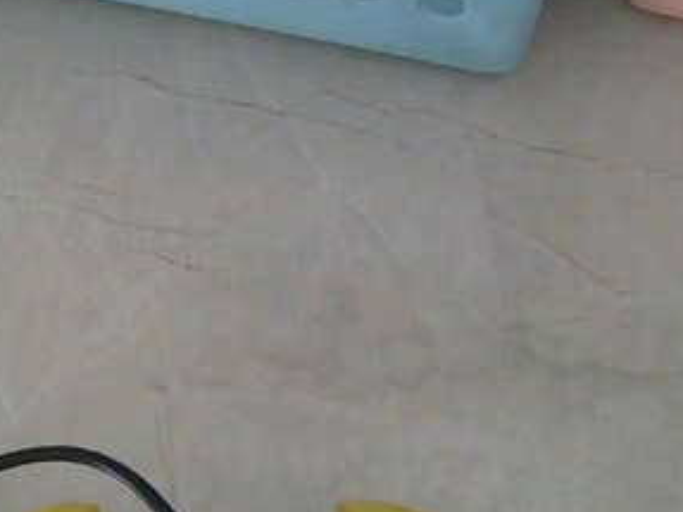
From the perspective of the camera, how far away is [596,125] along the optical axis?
18.3cm

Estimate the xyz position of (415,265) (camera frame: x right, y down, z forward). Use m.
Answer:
(0.013, 0.002, 0.173)

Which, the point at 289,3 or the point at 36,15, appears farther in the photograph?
the point at 36,15

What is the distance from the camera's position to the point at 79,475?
160 mm

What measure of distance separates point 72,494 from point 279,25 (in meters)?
0.097

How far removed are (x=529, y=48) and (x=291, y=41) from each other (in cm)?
4.7

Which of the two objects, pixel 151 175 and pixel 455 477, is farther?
pixel 151 175

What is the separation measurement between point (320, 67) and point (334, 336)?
0.057 m

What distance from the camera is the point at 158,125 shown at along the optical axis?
7.36 inches

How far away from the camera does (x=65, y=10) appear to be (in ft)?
0.654

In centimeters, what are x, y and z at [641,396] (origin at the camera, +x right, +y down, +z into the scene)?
(4.8, 2.3, 16.3)

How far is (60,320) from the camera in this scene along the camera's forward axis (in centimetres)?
17.1

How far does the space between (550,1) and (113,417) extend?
0.119 metres

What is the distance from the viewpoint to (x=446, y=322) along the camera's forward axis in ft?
0.554

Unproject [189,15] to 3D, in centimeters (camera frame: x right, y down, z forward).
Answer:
(-3.3, -5.2, 19.7)

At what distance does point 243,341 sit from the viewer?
0.168m

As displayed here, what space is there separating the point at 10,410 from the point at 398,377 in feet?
0.228

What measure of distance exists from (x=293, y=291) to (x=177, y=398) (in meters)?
0.028

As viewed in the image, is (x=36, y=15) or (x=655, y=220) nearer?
(x=655, y=220)

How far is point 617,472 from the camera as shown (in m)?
0.158

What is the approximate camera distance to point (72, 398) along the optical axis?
0.542 ft
